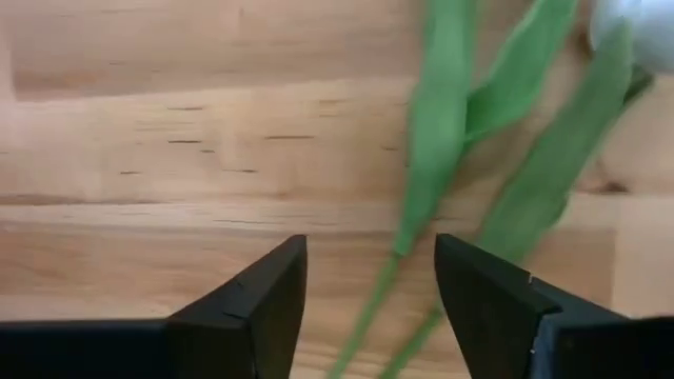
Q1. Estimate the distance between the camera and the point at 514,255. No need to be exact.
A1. 128 millimeters

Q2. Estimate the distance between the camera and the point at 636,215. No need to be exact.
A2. 121 millimeters

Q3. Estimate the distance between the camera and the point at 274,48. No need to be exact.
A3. 133 millimeters

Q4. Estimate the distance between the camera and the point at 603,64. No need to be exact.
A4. 115 millimeters

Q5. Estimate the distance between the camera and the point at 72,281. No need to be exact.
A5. 162 millimeters

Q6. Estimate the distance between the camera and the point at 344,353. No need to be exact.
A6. 145 millimeters

